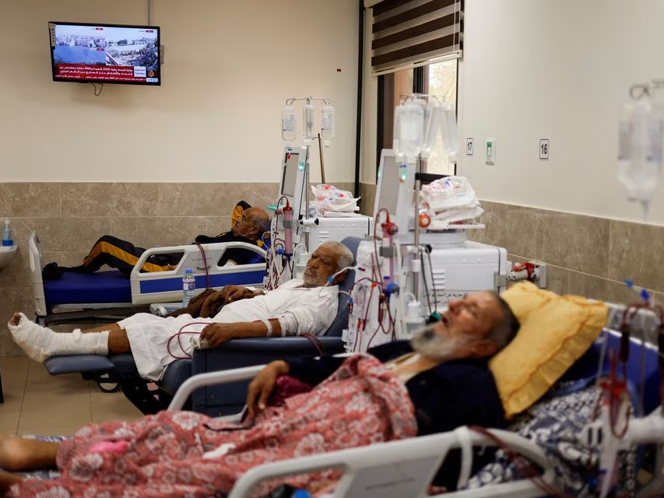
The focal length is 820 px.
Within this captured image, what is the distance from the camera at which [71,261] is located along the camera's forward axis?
598 centimetres

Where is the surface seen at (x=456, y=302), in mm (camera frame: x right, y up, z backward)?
(383, -164, -2529)

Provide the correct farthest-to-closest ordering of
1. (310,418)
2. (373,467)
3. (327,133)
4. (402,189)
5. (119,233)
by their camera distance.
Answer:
(119,233) > (327,133) > (402,189) > (310,418) > (373,467)

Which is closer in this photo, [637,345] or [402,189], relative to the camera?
[637,345]

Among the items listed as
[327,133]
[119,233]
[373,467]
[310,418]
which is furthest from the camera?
[119,233]

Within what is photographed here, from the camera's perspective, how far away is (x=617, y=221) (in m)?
3.55

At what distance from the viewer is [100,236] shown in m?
6.03

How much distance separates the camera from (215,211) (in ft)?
20.6

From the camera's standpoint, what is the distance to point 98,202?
5998 millimetres

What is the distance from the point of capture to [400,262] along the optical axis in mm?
3079

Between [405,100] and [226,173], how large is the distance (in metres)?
3.27

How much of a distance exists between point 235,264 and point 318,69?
75.6 inches

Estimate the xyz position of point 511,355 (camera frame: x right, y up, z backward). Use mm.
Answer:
(519, -308, -2385)

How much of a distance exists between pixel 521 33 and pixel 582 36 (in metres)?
0.53

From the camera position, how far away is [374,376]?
2.39m

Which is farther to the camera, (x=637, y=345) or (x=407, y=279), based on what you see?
(x=407, y=279)

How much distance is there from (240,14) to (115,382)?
3.00 meters

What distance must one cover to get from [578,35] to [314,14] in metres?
2.98

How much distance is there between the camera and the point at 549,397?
92.3 inches

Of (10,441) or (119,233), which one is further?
(119,233)

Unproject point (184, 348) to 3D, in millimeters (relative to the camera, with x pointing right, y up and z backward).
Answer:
(-689, -468, -3824)

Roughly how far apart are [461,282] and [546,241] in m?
1.02

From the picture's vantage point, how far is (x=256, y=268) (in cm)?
536
